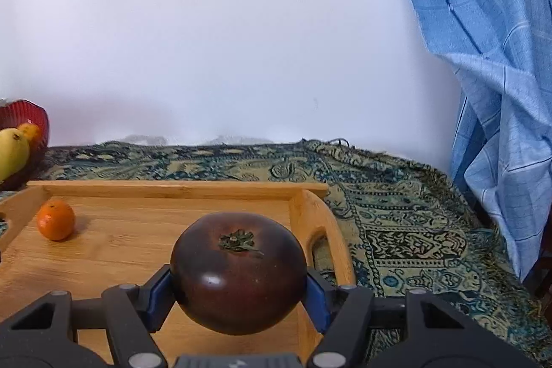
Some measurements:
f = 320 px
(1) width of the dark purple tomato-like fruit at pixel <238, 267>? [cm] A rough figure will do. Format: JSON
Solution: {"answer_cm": 5}
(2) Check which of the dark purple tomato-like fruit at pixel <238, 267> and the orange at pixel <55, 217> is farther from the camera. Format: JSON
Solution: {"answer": "orange"}
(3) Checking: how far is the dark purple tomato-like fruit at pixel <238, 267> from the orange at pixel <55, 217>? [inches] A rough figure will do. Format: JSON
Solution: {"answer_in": 9}
